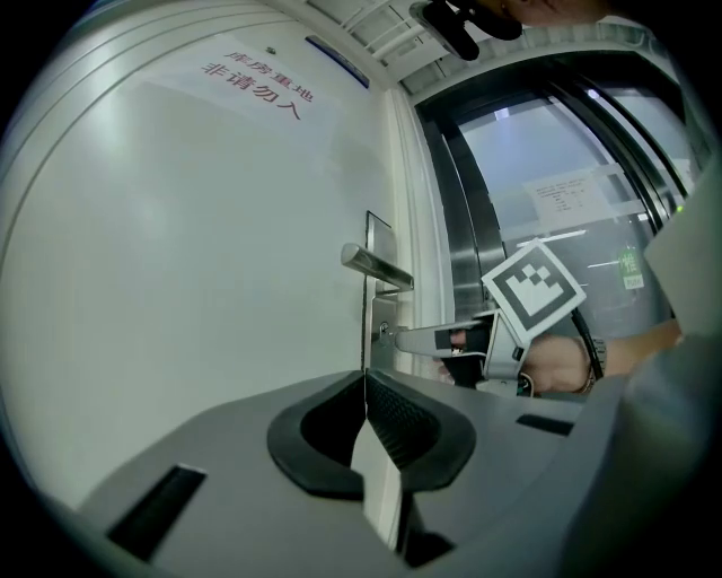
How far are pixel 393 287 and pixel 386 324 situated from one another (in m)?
0.060

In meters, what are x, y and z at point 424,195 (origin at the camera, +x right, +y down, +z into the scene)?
(0.161, -0.235, 0.386)

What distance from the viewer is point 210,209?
0.116 metres

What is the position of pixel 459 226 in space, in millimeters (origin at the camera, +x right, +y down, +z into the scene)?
(384, -243, 588)

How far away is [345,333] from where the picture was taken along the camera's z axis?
0.699ft

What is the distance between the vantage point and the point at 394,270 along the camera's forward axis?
0.626 feet

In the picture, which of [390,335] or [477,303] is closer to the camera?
[390,335]

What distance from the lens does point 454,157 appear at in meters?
0.691

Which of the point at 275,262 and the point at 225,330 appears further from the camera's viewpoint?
the point at 275,262

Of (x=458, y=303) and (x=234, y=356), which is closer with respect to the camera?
(x=234, y=356)

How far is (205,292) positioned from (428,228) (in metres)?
0.401

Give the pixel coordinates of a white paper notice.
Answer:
[575,191]

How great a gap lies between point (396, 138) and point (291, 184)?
435mm

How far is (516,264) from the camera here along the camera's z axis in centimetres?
10.8

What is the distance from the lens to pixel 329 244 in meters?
0.214

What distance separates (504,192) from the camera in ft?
1.731

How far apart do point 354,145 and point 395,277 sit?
0.295 m

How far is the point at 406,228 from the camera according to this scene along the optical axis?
327mm
